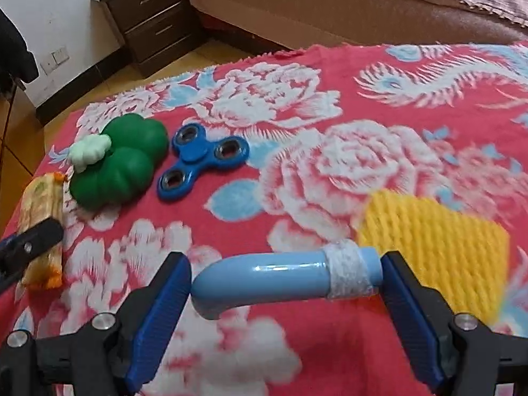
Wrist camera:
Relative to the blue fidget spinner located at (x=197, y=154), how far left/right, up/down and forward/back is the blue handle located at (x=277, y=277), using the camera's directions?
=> 60 mm to the right, then 49 mm down, then 123 mm back.
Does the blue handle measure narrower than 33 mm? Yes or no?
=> Yes.
